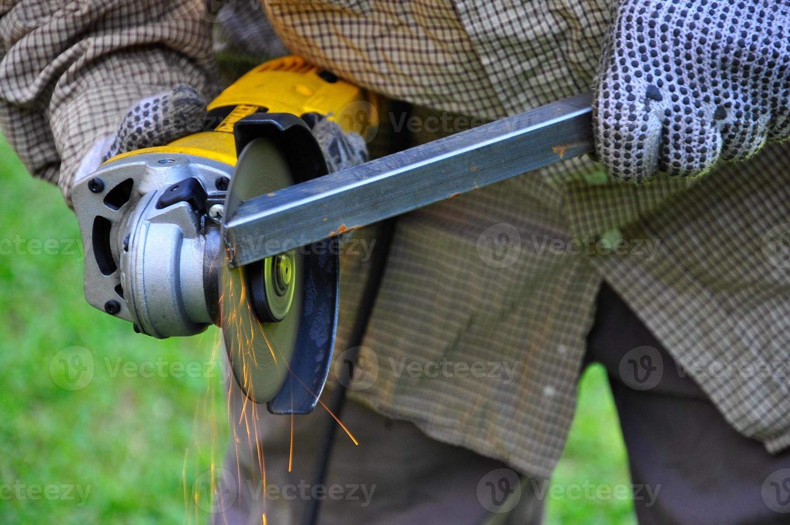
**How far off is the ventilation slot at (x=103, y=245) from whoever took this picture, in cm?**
About 52.1 cm

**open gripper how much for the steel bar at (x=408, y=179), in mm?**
About 22 mm

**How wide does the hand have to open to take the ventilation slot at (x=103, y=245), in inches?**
About 0.3 in

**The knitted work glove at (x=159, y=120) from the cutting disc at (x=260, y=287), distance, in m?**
About 0.101 m

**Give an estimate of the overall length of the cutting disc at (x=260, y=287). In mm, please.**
About 107 mm

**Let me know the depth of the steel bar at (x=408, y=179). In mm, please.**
About 493 mm

